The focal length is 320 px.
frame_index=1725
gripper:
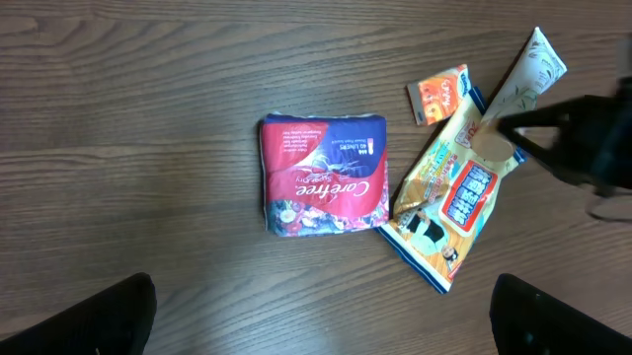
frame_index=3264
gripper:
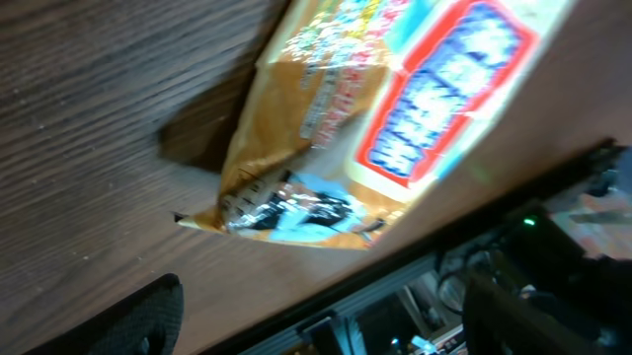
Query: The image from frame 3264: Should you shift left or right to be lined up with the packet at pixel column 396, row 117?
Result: right
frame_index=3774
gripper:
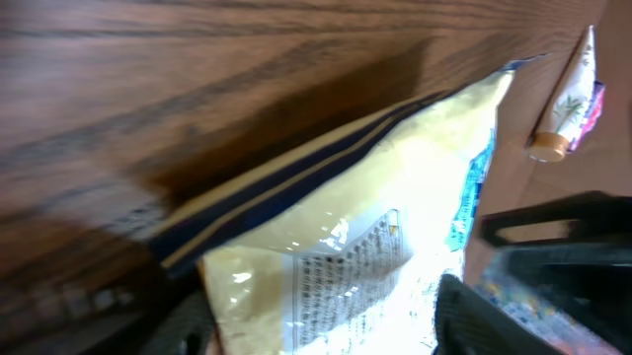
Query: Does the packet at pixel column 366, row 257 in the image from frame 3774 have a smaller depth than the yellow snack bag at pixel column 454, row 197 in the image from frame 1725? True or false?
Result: true
